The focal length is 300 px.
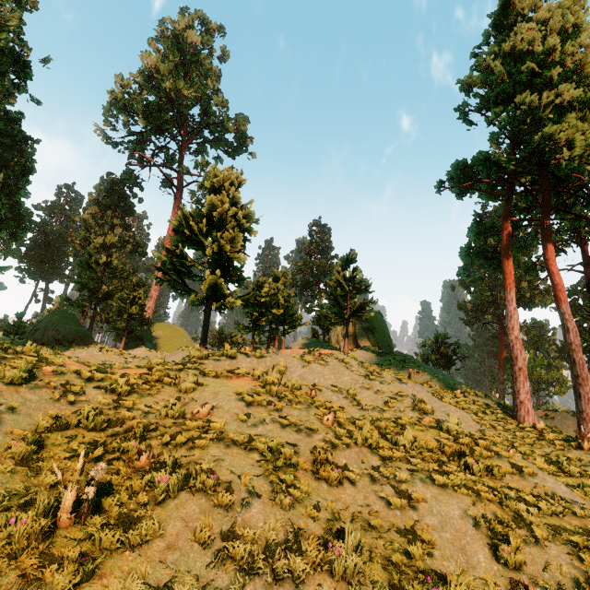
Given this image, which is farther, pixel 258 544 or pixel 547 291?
pixel 547 291

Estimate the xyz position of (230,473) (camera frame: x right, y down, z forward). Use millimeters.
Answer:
(-1032, 2872, 4750)

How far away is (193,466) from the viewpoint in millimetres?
4914

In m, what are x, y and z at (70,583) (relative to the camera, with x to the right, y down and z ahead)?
(-2.20, 2.82, 2.88)

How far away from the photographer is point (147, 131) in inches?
1655

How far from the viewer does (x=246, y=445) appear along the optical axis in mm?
5656

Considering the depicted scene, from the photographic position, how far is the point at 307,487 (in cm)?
518

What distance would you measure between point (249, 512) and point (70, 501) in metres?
2.24

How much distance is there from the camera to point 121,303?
33.5 meters

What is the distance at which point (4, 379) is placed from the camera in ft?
19.4

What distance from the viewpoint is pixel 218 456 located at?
202 inches

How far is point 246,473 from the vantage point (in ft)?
15.9

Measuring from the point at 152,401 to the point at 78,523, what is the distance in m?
3.53

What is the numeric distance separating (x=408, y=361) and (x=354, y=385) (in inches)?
503

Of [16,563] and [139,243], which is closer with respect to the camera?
[16,563]

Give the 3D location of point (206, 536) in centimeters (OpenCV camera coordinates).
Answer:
(-112, 304, 371)

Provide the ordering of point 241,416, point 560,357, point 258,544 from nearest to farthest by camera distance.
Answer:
point 258,544, point 241,416, point 560,357

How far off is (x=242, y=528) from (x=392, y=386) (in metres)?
9.11

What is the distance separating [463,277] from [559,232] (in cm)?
1863

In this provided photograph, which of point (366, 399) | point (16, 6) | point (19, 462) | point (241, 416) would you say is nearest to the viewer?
point (19, 462)

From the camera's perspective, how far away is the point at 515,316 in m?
13.9

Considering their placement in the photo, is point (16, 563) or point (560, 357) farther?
point (560, 357)

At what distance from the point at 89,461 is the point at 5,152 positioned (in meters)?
35.9
